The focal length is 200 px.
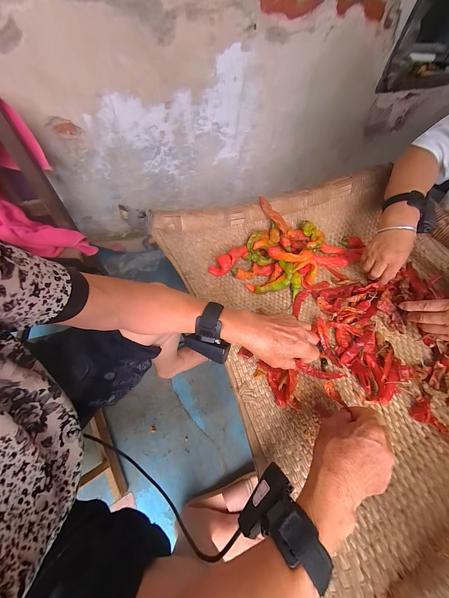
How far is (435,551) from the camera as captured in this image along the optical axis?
0.736ft

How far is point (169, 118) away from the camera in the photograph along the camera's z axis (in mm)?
598

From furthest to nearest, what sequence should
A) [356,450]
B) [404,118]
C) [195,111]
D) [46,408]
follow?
[404,118]
[195,111]
[46,408]
[356,450]

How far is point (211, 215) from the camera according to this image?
432 mm

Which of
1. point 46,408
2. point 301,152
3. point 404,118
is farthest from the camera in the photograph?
point 404,118

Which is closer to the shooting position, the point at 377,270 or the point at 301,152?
the point at 377,270

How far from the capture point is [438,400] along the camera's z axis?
345 millimetres

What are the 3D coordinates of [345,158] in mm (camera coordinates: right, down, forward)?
(613, -716, 1021)

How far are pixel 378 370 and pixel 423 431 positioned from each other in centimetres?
10.1

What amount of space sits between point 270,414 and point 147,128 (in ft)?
2.65

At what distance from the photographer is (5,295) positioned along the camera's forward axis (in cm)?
17.0

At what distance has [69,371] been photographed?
308mm

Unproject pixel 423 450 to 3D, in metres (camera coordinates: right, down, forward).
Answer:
(0.295, 0.225, 0.299)

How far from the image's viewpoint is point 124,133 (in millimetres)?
594

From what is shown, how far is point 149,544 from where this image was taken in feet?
0.86

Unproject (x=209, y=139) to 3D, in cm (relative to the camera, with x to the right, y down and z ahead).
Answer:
(-5.1, -53.9, 67.6)

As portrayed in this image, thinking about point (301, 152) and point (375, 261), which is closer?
point (375, 261)

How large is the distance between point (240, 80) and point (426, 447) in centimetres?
90.1

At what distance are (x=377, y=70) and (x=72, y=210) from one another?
113.7 cm

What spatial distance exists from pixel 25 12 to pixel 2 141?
251mm

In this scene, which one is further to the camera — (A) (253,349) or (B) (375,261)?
(B) (375,261)

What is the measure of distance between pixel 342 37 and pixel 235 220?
0.64 meters

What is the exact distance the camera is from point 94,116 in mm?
541
